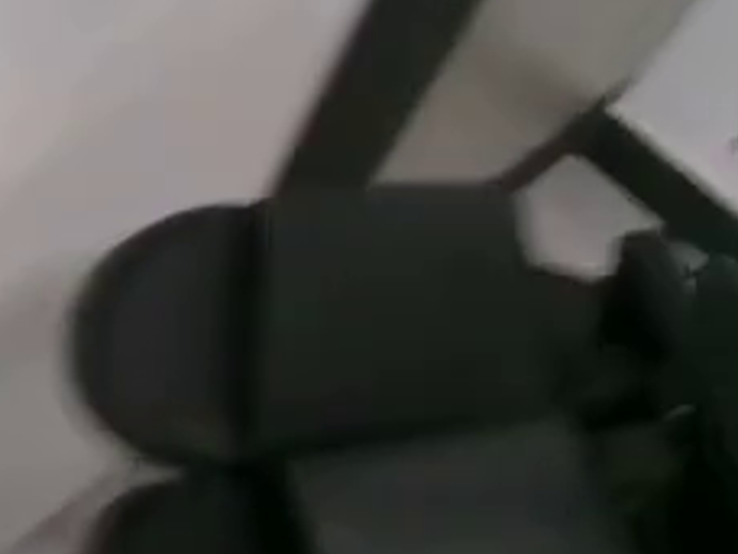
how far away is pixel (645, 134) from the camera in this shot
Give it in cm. 144.6 cm
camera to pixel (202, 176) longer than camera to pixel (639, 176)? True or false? false
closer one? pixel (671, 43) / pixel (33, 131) pixel (33, 131)
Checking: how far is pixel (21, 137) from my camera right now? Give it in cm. 34.3 cm
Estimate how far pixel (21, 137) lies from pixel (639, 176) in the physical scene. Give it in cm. 122.6 cm
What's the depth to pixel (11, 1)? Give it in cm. 30.6 cm
